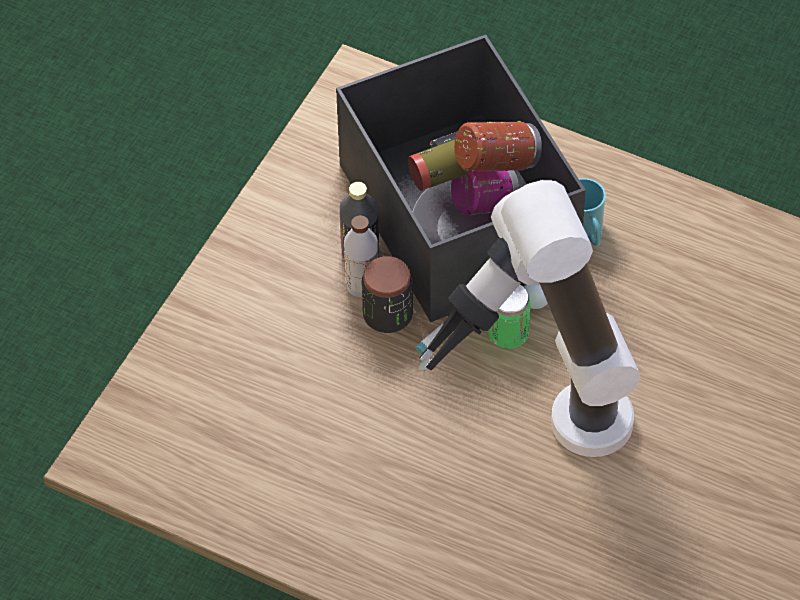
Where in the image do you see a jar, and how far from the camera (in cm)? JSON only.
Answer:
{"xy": [387, 294], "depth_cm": 465.4}

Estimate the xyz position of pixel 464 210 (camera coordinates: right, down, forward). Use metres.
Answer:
(0.117, -0.162, 4.830)

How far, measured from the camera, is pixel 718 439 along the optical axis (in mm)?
4609

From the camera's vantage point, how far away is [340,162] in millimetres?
4964

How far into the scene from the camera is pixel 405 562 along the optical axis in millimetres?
4472

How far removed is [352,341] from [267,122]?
1.48 metres

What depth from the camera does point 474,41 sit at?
486.1 cm

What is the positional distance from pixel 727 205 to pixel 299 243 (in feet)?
2.60

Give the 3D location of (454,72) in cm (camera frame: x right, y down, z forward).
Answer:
(10.0, -41.9, 490.5)

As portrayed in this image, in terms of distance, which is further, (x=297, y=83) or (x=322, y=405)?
(x=297, y=83)

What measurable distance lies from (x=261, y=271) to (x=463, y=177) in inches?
15.90

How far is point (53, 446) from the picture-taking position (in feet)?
18.41

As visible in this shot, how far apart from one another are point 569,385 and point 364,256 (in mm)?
427

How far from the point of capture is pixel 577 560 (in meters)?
4.47

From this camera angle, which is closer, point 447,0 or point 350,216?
point 350,216

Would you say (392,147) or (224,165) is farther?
(224,165)

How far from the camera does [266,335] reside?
474.9cm

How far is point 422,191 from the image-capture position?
194.22 inches
